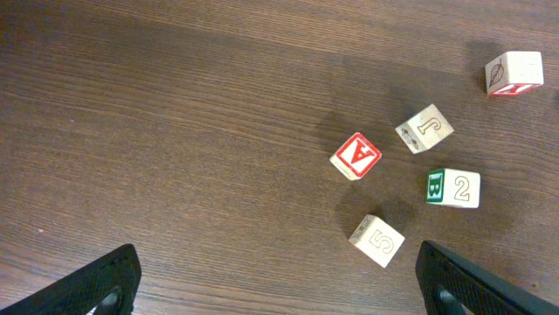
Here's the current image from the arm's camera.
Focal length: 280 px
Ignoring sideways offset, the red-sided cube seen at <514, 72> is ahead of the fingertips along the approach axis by 19.2 centimeters.
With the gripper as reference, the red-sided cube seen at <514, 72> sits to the right.
